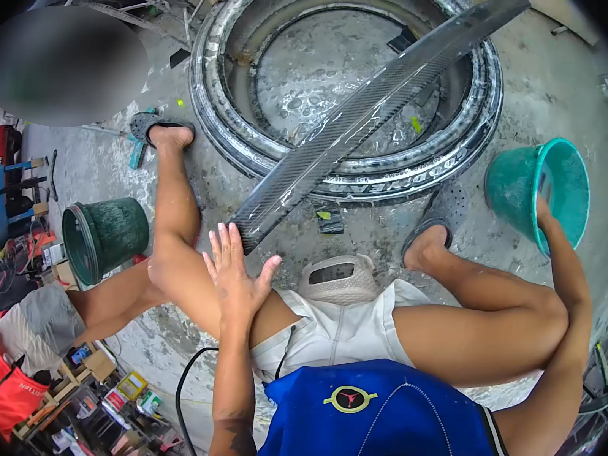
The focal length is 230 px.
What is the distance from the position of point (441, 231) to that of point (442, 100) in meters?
0.350

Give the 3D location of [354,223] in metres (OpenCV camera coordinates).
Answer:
(0.139, -0.012, 0.639)

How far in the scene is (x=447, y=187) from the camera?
50.7 centimetres

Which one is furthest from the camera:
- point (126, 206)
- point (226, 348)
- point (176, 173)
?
point (126, 206)

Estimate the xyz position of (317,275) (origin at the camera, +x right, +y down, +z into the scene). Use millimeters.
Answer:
(40, 143, 692)

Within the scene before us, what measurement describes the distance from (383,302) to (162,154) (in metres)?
0.658

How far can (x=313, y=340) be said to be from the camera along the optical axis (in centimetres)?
38.7

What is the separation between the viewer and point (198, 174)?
27.20 inches

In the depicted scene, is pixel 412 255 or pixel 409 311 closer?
pixel 409 311

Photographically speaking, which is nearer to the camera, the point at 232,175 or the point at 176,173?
the point at 176,173

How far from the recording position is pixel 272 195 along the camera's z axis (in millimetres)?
389

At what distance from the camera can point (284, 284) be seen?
0.718 metres

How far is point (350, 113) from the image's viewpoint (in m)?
0.333

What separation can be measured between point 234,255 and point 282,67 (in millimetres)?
546

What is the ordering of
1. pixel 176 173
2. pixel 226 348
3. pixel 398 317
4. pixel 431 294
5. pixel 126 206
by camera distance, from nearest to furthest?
pixel 226 348
pixel 398 317
pixel 176 173
pixel 431 294
pixel 126 206

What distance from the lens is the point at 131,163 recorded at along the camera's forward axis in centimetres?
69.9

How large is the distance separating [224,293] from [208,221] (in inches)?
16.62

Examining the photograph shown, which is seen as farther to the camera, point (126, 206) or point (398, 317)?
point (126, 206)

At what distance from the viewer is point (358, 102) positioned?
1.069ft

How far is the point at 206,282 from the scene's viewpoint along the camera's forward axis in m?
0.421

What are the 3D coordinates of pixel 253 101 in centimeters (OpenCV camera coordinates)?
(-14.0, -35.4, 57.1)

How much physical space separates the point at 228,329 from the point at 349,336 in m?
0.213

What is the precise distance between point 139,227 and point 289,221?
61.0 cm
